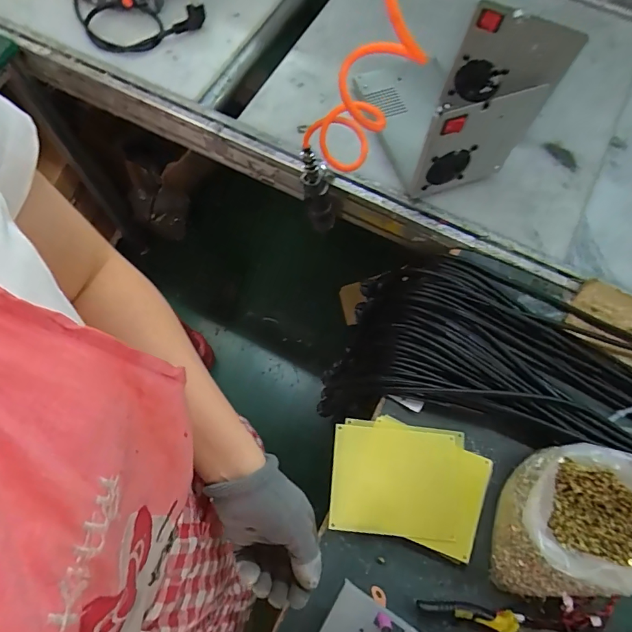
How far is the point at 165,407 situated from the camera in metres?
0.245

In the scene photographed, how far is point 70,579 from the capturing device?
178 millimetres

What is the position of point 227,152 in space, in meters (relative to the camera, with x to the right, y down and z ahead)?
(-0.157, -0.289, 0.773)

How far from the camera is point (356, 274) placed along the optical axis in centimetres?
137.7

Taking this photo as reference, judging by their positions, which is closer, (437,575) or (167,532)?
(167,532)

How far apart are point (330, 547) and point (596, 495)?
305 millimetres

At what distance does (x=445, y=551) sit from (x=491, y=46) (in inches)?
27.40

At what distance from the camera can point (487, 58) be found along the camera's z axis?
0.664 m

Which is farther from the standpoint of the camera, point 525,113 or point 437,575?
point 525,113

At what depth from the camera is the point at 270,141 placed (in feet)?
2.418

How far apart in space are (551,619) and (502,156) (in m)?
0.622

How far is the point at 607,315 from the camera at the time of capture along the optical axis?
2.051 ft

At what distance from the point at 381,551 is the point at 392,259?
0.897 m

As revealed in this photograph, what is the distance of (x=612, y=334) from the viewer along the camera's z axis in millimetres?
617

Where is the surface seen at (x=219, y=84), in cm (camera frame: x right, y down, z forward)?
(-17.6, -42.0, 79.5)

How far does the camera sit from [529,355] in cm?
60.5

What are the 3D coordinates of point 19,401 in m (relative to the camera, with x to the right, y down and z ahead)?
(-0.116, 0.033, 0.168)

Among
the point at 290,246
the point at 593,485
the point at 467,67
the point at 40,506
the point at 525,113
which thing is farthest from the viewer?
the point at 290,246

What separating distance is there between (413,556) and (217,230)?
4.036 ft

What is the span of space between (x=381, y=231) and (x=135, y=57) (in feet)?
1.856

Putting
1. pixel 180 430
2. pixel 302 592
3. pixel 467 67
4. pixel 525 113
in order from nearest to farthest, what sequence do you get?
pixel 180 430 < pixel 302 592 < pixel 525 113 < pixel 467 67

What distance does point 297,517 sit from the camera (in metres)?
0.352

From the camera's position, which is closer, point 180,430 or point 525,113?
point 180,430
